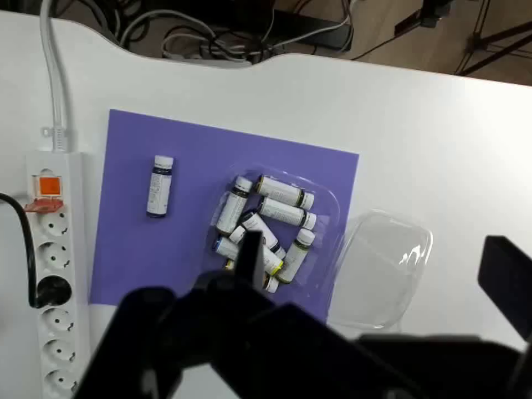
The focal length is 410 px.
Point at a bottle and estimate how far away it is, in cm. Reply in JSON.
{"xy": [297, 251], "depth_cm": 54.3}
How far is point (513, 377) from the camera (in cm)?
7.5
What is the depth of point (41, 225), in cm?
49.1
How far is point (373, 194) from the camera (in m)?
0.569
